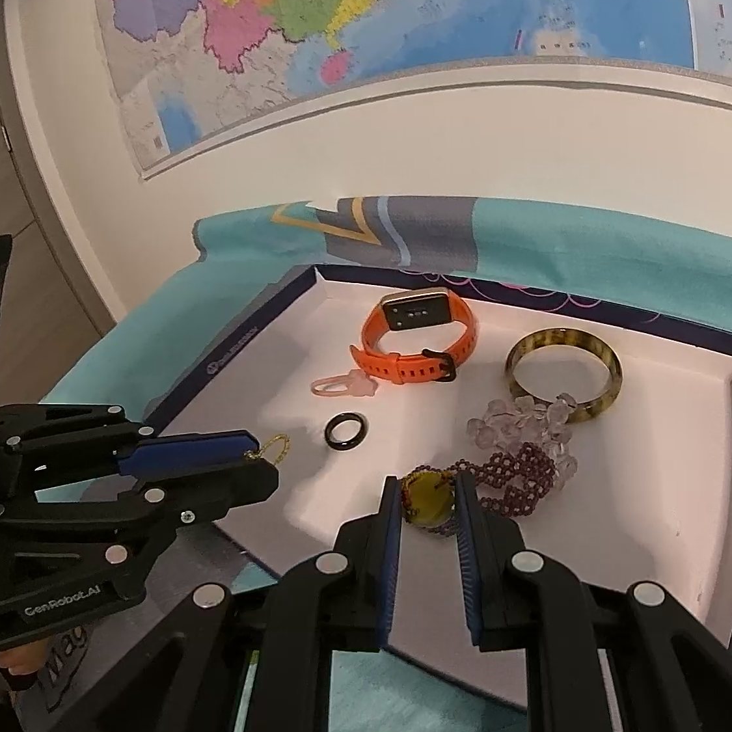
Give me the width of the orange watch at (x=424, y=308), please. 6.8 cm or so.
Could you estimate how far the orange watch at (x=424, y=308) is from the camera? Somewhere near 23.8 cm.
